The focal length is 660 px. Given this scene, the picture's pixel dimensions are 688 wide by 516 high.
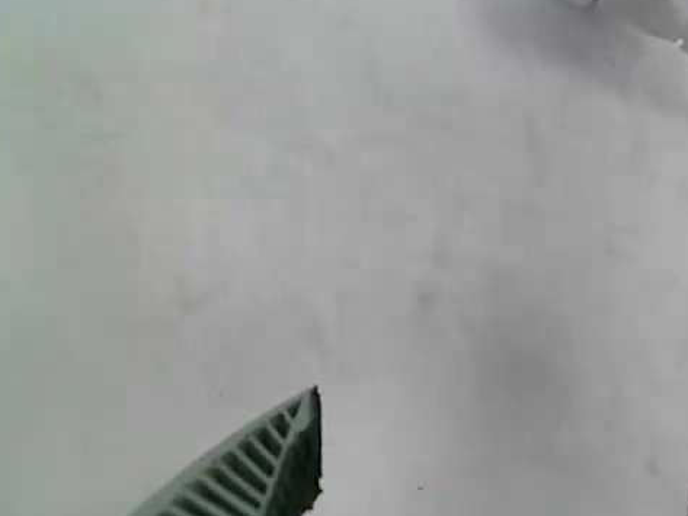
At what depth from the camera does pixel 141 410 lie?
183mm

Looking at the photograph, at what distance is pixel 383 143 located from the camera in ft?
0.613

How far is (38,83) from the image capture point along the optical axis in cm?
20.5

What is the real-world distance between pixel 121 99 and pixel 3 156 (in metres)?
0.040

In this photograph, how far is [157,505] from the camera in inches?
3.54

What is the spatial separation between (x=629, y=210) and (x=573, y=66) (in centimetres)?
4.3

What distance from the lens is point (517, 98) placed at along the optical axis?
184 millimetres

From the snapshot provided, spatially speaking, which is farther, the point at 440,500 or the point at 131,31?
the point at 131,31

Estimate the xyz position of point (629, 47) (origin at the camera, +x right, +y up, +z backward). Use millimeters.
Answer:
(78, 57, -182)

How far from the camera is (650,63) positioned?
0.180 meters

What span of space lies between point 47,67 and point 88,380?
3.77 inches

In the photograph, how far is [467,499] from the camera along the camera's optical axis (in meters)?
0.167

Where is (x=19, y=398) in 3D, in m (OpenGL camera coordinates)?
(-0.092, -0.040, -0.189)

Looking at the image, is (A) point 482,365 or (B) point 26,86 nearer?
(A) point 482,365

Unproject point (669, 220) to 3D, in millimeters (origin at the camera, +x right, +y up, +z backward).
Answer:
(86, 10, -172)

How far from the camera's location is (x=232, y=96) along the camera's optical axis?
196 millimetres

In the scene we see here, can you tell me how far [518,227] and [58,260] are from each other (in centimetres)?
13.2

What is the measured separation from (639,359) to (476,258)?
49 millimetres

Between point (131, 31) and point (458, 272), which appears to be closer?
point (458, 272)

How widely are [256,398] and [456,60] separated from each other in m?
0.110

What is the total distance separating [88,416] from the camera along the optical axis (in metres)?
0.185
